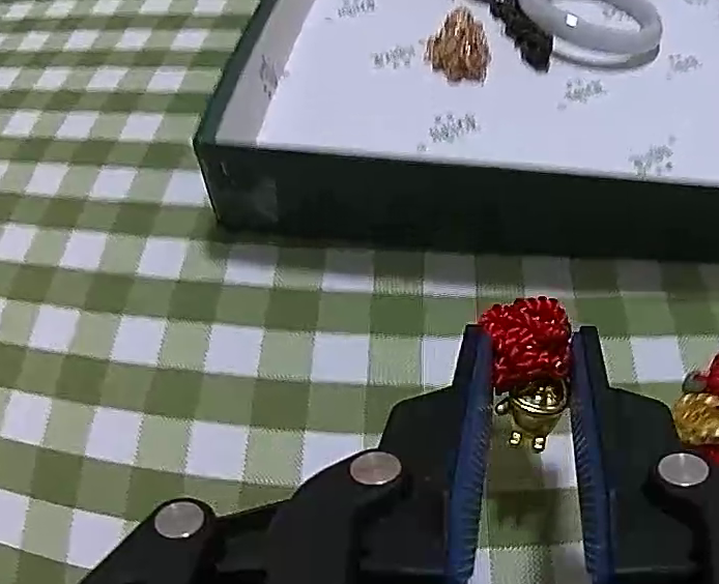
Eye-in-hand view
Comparing how far the spot at pixel (x=135, y=240) and the spot at pixel (x=334, y=10) are from the camera, the farther is the spot at pixel (x=334, y=10).
Along the camera's viewing axis, the spot at pixel (x=657, y=311) is 6.7 inches out.
Judging by eye, the spot at pixel (x=92, y=488) is 5.8 inches from the camera.
The spot at pixel (x=426, y=145) and the spot at pixel (x=334, y=10) are 3.8 inches apart.
